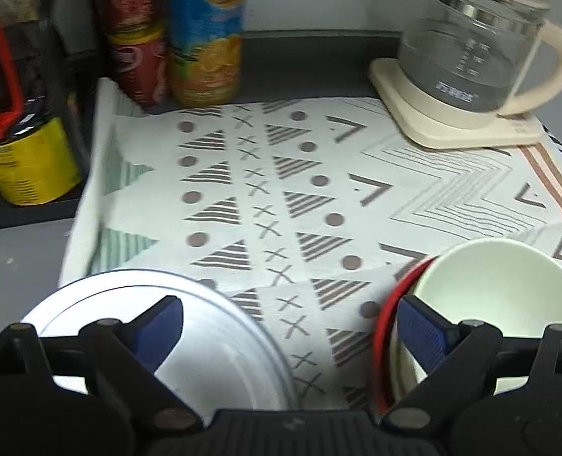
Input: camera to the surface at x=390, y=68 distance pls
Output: Depth: 492 millimeters.
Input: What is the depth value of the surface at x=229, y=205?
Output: Around 366 millimeters.
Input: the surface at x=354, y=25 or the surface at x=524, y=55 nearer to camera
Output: The surface at x=524, y=55 is nearer the lens.
